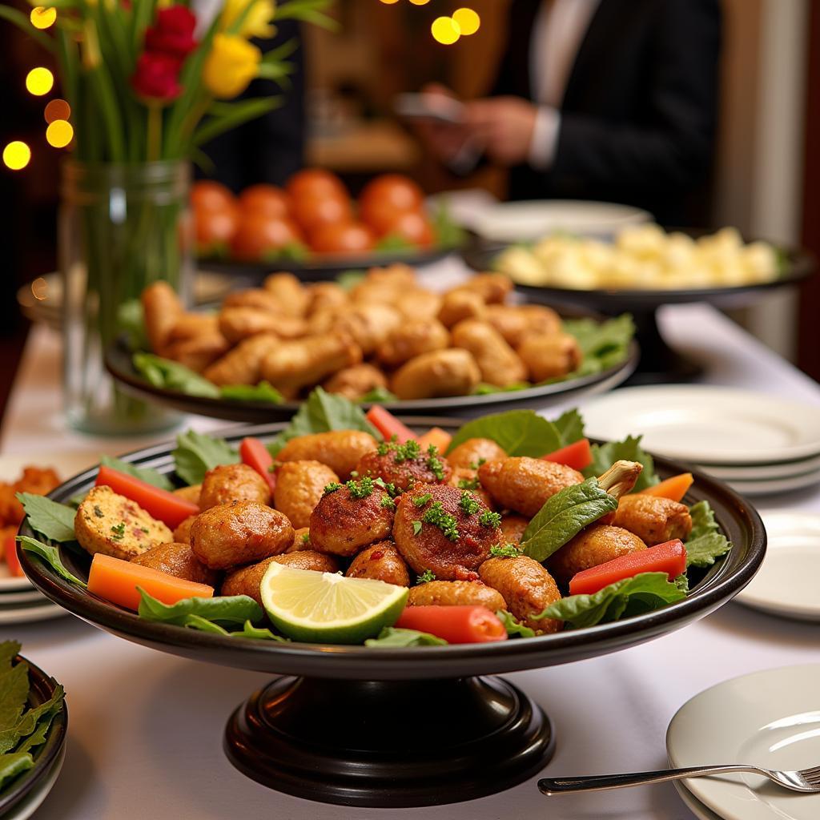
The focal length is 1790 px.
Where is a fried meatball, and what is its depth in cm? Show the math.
Pixel: (259, 571)
Edges: (219, 589), (331, 556)
Apparent size = sqrt((331 - 219)**2 + (589 - 556)**2) = 117 px
Actual size ~ 5.7 cm
Depth = focal length * actual size / apparent size = 1790 * 5.7 / 117 = 87.2 cm
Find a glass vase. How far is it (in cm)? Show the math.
Pixel: (114, 276)
Edges: (98, 432), (130, 166)
Apparent size = sqrt((130 - 98)**2 + (432 - 166)**2) = 268 px
Actual size ~ 21.7 cm
Depth = focal length * actual size / apparent size = 1790 * 21.7 / 268 = 144.9 cm
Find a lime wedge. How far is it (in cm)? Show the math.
Pixel: (328, 604)
Edges: (263, 598), (400, 612)
Apparent size = sqrt((400 - 263)**2 + (612 - 598)**2) = 138 px
Actual size ~ 6.4 cm
Depth = focal length * actual size / apparent size = 1790 * 6.4 / 138 = 83.0 cm
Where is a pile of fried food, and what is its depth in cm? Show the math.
Pixel: (384, 524)
Edges: (74, 524), (689, 524)
Apparent size = 689 - 74 = 615 px
Actual size ~ 30.9 cm
Depth = focal length * actual size / apparent size = 1790 * 30.9 / 615 = 89.9 cm
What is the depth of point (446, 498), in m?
0.88
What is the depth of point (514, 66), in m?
3.15
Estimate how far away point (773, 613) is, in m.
1.05
